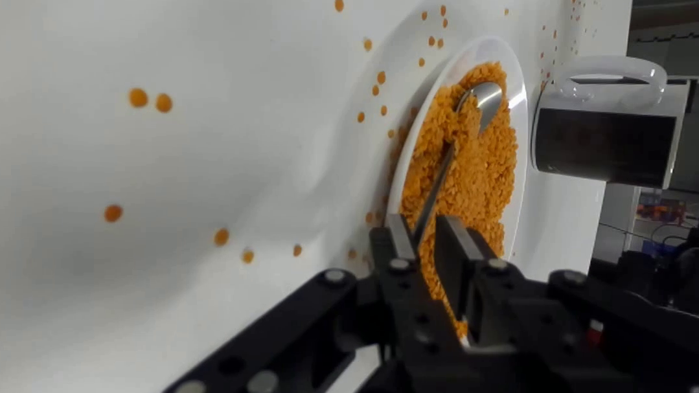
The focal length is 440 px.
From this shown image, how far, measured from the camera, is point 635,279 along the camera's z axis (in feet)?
5.974

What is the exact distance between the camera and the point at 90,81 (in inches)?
3.58

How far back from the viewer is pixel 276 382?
8.5cm

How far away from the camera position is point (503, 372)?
88mm

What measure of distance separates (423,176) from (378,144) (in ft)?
0.101

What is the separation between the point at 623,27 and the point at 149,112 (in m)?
0.858

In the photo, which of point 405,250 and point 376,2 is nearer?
point 405,250

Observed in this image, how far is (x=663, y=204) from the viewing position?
257.3cm

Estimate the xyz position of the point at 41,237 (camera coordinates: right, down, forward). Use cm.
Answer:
(-6.3, 0.8, 8.9)

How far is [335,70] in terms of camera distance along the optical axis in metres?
0.155

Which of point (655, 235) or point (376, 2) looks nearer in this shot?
point (376, 2)

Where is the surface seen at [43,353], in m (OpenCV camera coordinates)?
(-0.065, 0.033, 0.093)

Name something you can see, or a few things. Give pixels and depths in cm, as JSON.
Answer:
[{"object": "silver spoon", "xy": [487, 100], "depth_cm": 24.5}, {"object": "white plate", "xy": [396, 184], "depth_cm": 18.2}]

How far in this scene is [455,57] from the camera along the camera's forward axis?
0.192 meters

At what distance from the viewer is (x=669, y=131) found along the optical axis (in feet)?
1.077

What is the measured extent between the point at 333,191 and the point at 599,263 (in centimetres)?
208.7

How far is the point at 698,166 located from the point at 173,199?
3.071 meters

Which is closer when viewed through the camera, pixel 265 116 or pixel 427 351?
pixel 427 351
